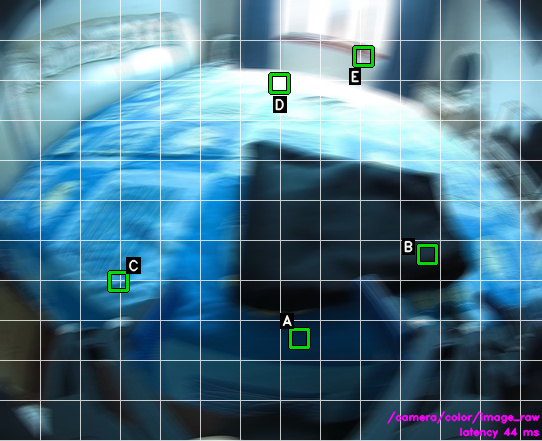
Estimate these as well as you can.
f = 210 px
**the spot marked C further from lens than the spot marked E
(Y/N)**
N

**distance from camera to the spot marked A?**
15.2 cm

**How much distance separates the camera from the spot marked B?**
17.4 cm

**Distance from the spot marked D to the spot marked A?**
102.0 cm

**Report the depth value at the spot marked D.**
84.8 cm

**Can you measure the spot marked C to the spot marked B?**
32.9 cm

